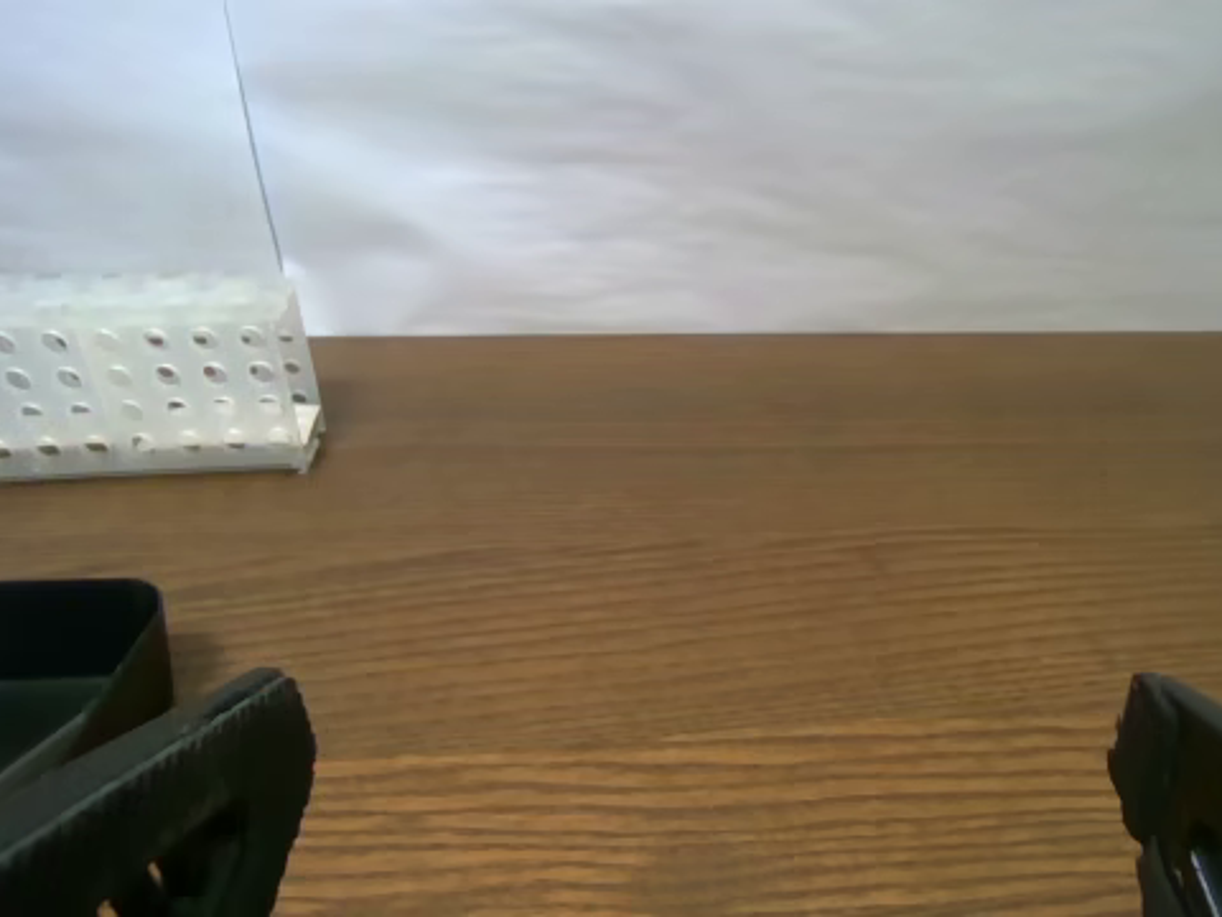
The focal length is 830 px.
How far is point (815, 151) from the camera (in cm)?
58.0
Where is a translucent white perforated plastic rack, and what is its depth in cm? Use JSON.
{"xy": [77, 378], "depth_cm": 40.6}
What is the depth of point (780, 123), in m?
0.566
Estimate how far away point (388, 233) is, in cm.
57.1
